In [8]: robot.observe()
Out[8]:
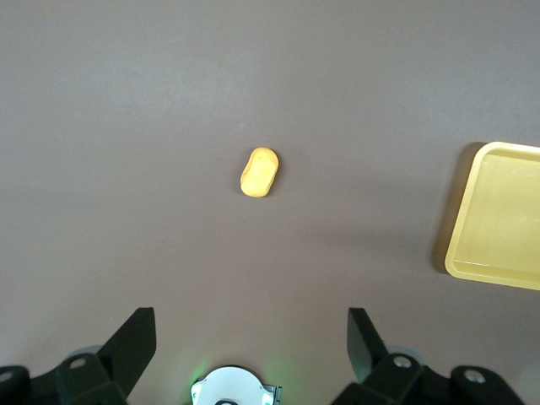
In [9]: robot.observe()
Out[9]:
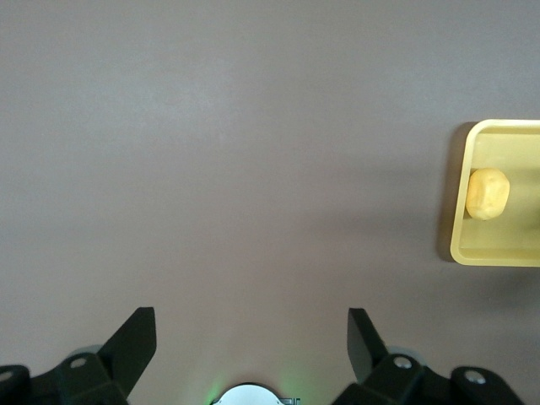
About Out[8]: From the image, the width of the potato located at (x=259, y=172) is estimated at 2 inches.
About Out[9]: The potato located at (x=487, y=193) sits 22 inches from the camera.
